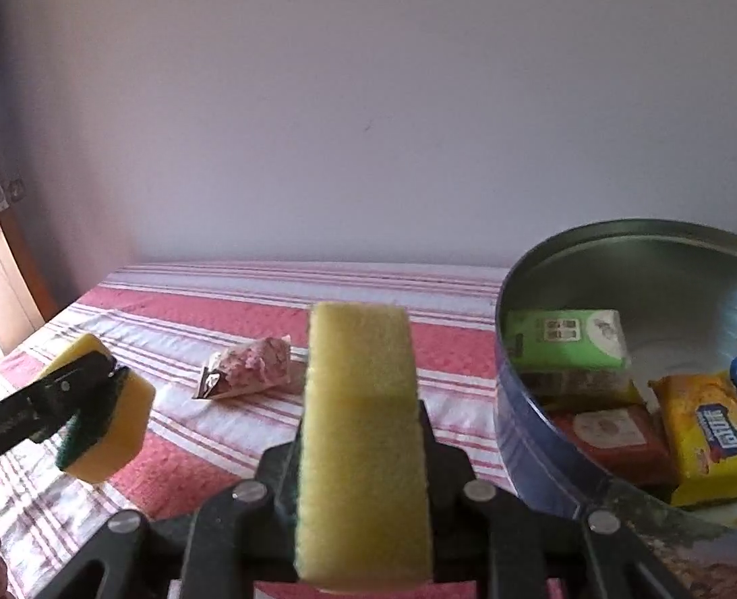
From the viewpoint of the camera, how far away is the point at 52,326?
1.361ft

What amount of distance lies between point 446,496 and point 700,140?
0.310 m

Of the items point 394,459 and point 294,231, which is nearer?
point 394,459

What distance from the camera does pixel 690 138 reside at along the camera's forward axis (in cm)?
22.2

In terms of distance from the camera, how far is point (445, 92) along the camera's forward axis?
28.7 cm

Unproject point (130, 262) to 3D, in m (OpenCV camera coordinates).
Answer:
(-0.358, -0.058, 0.557)

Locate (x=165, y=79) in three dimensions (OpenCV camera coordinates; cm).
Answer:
(-21.8, -24.0, 37.0)

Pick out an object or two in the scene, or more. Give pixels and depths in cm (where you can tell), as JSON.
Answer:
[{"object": "red pack", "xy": [609, 435]}, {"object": "small pink packet", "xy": [249, 367], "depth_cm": 24.1}, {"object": "yellow biscuit pack", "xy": [707, 445]}, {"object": "round metal tin", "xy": [549, 455]}]

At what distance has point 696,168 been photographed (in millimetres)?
231

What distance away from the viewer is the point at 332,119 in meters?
0.334

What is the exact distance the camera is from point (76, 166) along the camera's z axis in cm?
50.1

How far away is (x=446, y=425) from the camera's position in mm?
200

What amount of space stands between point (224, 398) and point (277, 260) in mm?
223

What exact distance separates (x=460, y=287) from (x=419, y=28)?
0.203 m

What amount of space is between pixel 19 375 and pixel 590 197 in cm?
56.6

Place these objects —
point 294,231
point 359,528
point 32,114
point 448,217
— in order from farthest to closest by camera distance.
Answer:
point 32,114 → point 294,231 → point 448,217 → point 359,528

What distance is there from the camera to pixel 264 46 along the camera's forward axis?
31.6 centimetres

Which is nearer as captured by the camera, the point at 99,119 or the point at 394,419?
the point at 394,419
